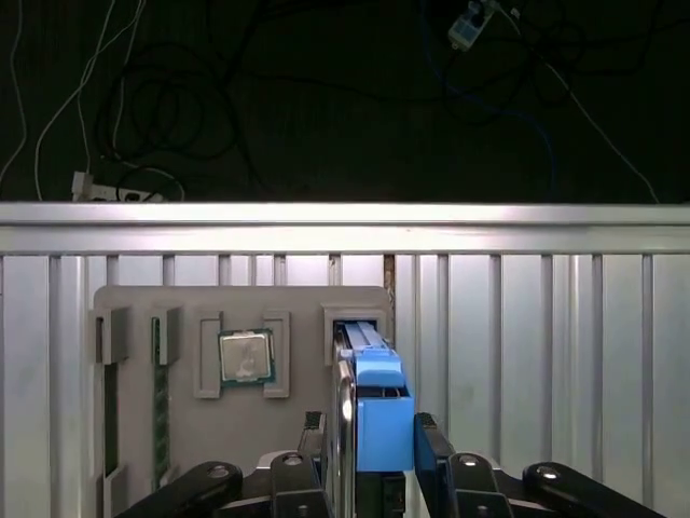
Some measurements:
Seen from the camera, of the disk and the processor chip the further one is the processor chip.
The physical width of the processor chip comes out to 3 cm.
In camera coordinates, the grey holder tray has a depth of 29 cm.
